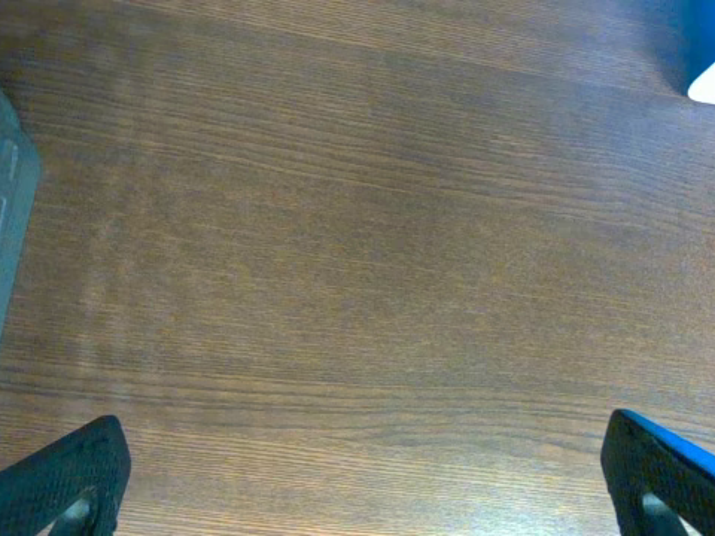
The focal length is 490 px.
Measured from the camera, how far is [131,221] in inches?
12.63

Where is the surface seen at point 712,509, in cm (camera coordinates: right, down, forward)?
(5.0, 3.4, 6.6)

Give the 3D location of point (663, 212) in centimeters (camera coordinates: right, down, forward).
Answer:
(22.8, -4.2, 35.3)

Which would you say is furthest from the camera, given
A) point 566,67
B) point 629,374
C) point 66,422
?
point 566,67

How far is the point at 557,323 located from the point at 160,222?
0.28 metres

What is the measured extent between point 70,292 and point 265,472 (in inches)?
6.66

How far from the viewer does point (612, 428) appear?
0.305 feet

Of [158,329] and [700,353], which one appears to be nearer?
[158,329]

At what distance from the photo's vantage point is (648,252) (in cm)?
34.7

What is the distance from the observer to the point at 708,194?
1.173 ft

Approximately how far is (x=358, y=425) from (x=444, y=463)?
62 mm

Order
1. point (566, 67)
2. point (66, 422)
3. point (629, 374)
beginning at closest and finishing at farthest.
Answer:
point (66, 422) → point (629, 374) → point (566, 67)

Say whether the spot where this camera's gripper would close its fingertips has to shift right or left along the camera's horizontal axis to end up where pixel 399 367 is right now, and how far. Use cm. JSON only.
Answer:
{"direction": "right", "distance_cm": 2.7}

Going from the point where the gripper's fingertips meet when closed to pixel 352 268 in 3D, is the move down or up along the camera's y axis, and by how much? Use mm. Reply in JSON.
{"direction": "up", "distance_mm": 33}

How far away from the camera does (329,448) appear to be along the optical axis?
0.31 m

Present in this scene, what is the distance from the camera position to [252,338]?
0.32m

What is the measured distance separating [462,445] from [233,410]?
15.1cm

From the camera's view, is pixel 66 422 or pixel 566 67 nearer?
pixel 66 422

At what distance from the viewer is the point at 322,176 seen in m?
0.34

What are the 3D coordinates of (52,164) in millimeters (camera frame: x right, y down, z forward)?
(-201, -68, 322)

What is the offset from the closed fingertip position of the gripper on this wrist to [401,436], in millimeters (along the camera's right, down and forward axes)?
(27, 77, 220)

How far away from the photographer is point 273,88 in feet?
1.12

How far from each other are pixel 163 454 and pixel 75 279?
0.12 m

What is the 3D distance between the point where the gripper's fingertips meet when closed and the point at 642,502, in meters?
0.05

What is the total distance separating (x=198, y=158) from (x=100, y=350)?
140 millimetres

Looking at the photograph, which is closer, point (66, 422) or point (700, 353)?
point (66, 422)

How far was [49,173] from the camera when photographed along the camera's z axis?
0.32m
